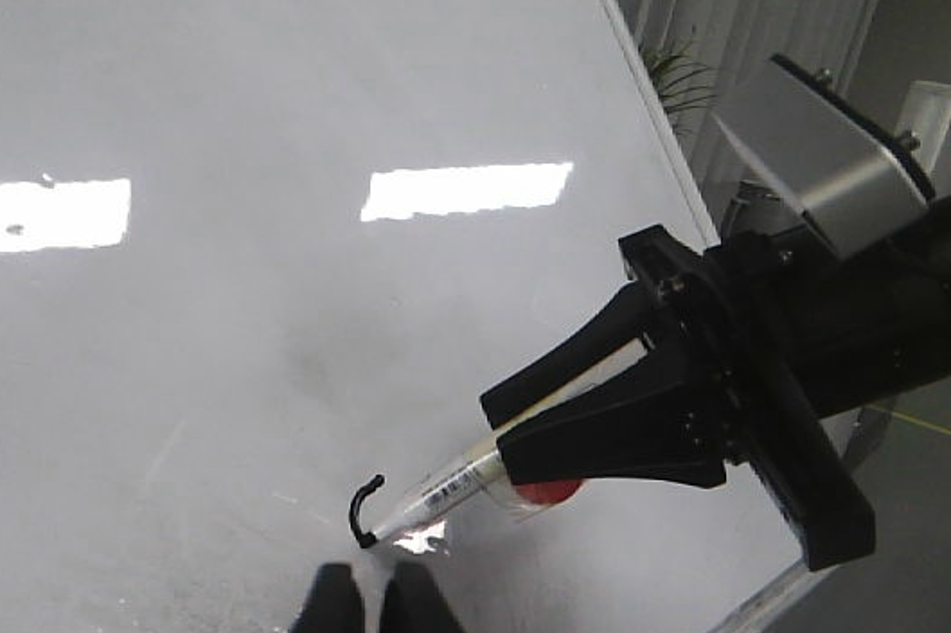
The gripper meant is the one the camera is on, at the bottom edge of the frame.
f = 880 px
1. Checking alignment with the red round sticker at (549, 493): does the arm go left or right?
Right.
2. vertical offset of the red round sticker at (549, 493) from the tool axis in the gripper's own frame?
Down by 3.2 in.
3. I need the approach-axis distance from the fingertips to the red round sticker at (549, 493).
7.3 in.
